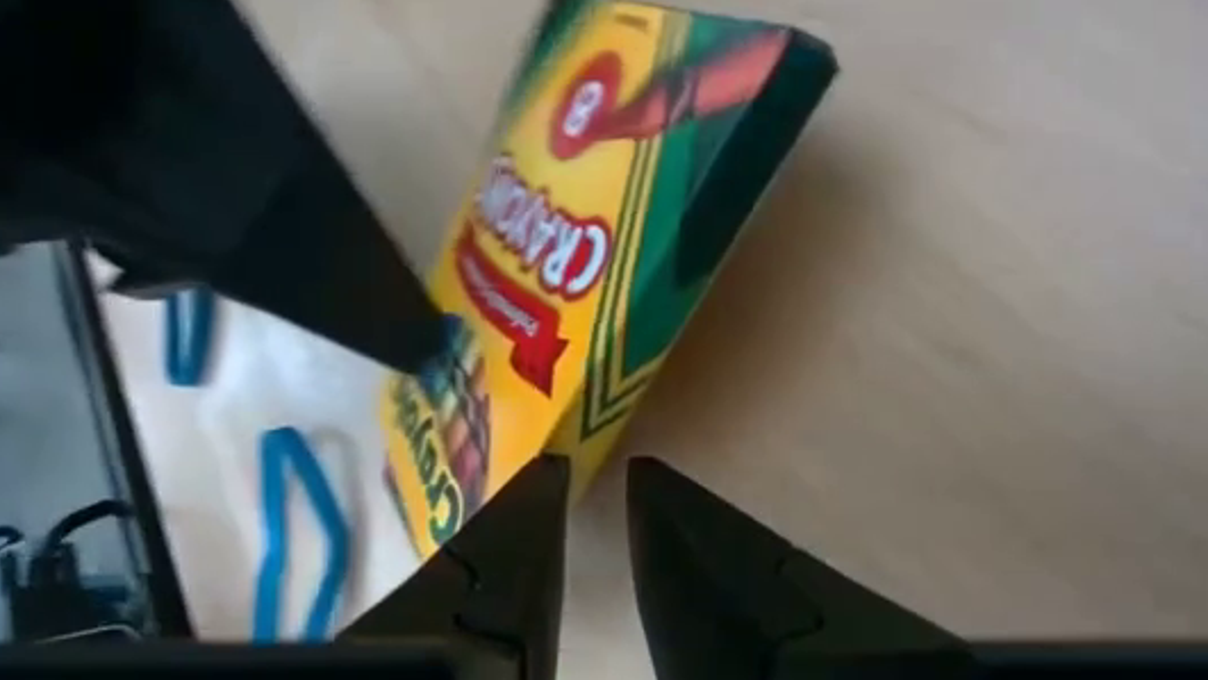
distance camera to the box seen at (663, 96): 11.2 cm
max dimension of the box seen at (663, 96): 10.2 cm
